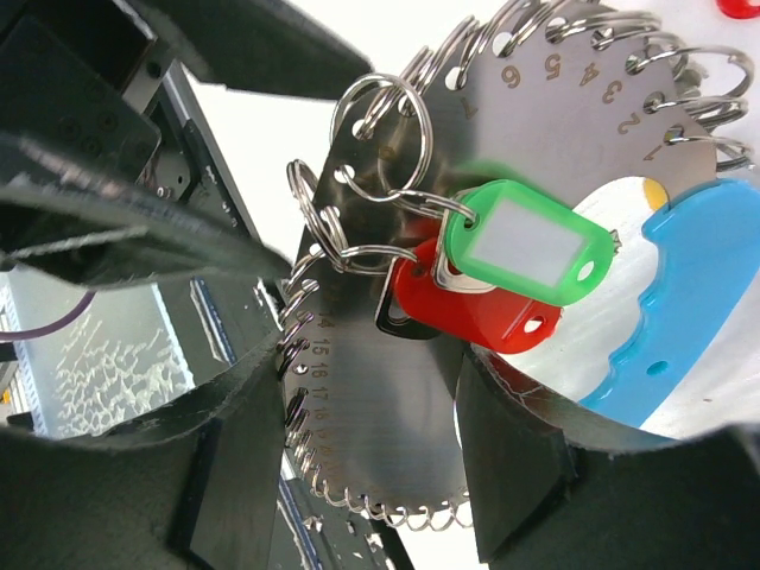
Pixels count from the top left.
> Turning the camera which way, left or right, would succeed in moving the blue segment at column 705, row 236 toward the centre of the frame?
right
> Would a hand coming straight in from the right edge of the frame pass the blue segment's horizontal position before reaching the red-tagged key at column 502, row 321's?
yes
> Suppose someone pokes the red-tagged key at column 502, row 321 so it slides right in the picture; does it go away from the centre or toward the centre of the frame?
away from the centre
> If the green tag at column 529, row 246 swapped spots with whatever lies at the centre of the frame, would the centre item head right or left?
right
